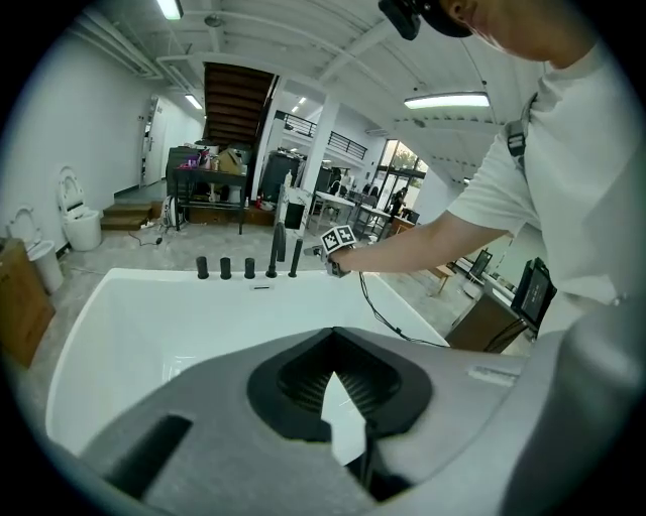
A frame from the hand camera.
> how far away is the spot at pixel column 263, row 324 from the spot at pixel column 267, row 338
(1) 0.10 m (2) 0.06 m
(2)
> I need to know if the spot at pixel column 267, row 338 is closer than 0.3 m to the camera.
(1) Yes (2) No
(2)
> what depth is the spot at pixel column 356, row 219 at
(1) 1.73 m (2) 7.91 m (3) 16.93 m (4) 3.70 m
(4)
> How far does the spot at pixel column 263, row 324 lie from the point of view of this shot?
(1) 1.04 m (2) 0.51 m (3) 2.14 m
(2)
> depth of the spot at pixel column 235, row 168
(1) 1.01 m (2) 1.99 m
(2)
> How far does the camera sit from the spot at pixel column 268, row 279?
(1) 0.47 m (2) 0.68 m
(2)
